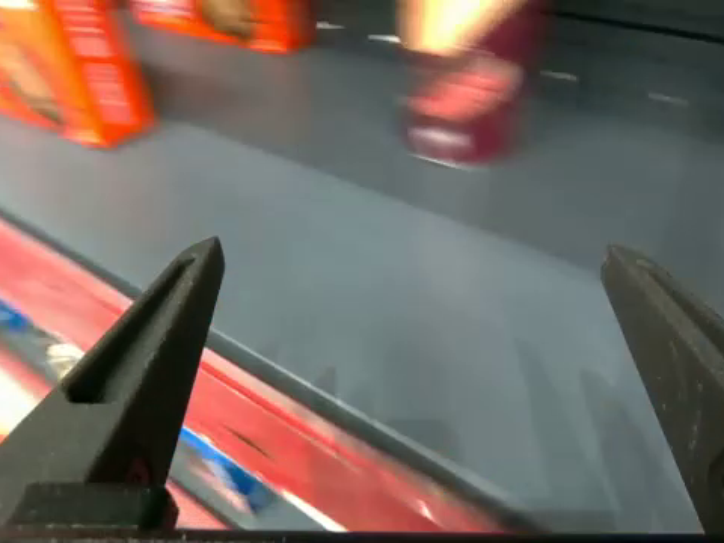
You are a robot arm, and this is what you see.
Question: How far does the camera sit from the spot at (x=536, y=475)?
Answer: 17.4 cm

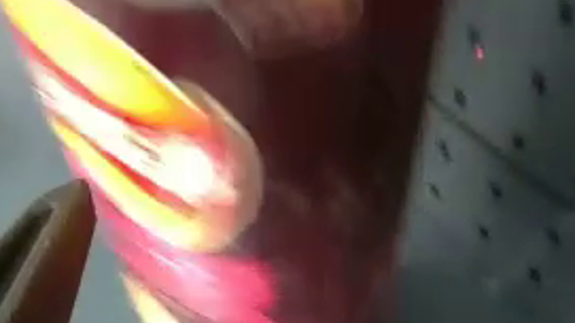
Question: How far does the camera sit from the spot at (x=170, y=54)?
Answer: 9.8 cm

